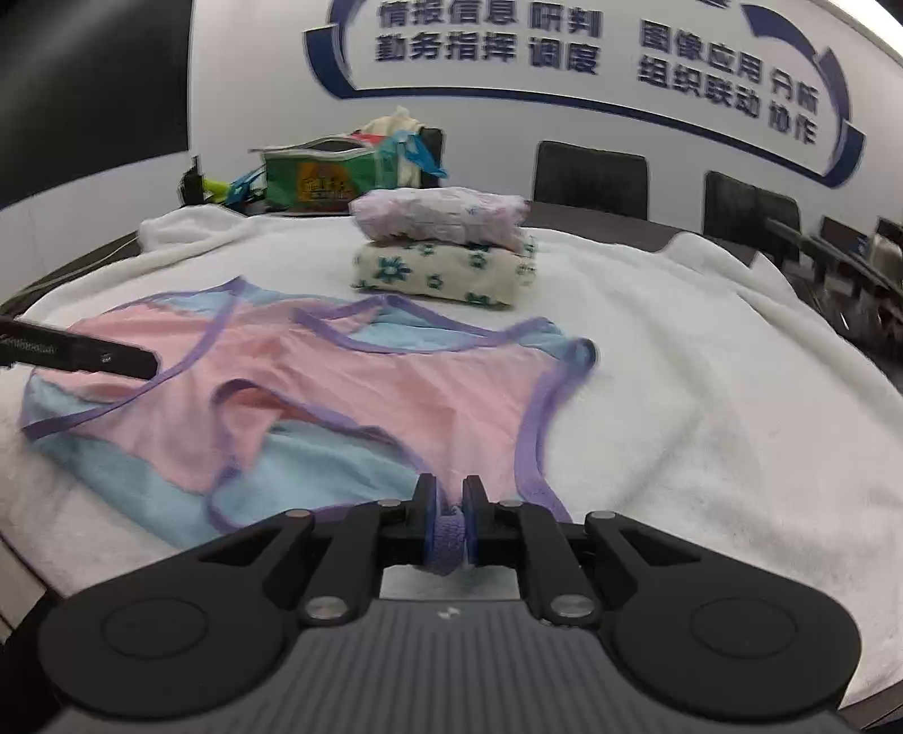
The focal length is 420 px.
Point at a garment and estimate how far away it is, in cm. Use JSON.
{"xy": [474, 274], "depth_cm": 37.9}
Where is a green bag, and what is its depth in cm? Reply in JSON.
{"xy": [321, 174], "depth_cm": 73.8}
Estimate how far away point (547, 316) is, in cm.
38.2
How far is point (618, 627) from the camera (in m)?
0.050
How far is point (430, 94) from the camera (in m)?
2.194
